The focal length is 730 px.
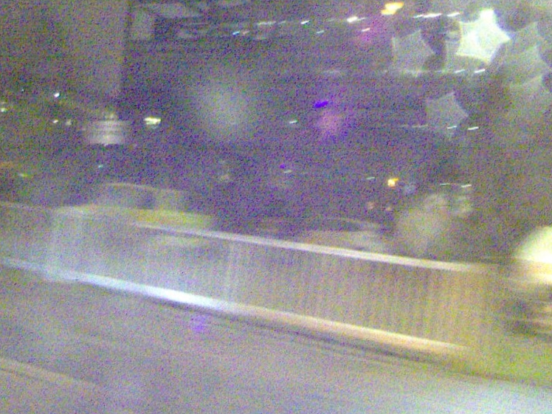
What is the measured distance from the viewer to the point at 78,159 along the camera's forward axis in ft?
59.5

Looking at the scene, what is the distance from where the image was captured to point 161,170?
5675 centimetres

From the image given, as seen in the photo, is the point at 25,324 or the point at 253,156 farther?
the point at 253,156

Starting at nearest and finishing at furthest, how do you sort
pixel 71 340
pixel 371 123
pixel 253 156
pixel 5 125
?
pixel 71 340 → pixel 5 125 → pixel 371 123 → pixel 253 156

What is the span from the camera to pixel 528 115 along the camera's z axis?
43430 millimetres

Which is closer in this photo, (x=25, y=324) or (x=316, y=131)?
(x=25, y=324)

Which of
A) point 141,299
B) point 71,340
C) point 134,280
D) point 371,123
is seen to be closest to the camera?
point 71,340

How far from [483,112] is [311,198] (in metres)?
12.2

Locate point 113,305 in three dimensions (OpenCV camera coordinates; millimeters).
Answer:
(-2205, 1270, 9660)

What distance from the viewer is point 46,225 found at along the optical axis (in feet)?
34.7

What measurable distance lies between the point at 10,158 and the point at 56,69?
38.6m

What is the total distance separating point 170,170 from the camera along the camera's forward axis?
56.1m

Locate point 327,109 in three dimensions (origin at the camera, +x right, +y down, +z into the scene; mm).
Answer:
(3361, -6222, 49354)

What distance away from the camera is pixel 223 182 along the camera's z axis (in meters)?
53.4

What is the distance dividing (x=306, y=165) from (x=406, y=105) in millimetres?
7597

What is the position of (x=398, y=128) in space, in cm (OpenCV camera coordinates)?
(769, -470, 4679)

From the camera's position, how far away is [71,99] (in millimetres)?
48664

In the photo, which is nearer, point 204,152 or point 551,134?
point 551,134

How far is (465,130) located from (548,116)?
7.67m

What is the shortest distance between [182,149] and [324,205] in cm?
1252

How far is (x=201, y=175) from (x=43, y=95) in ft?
41.4

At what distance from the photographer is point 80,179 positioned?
718 inches

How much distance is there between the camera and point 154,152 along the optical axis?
56249 mm
